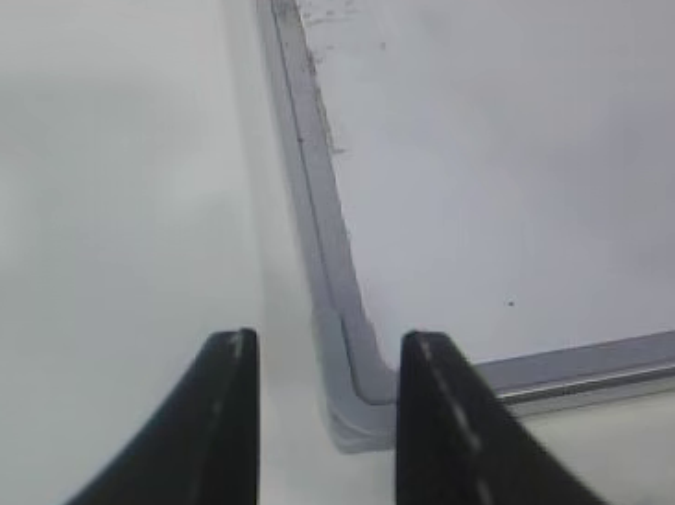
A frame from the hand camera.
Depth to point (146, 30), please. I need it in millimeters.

~392 millimeters

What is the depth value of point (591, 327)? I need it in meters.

~0.318 meters

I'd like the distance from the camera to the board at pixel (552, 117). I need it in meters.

~0.361 meters

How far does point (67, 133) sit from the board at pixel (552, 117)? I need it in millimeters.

~197 millimeters

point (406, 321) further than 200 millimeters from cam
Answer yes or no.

yes

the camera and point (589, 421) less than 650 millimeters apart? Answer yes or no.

yes

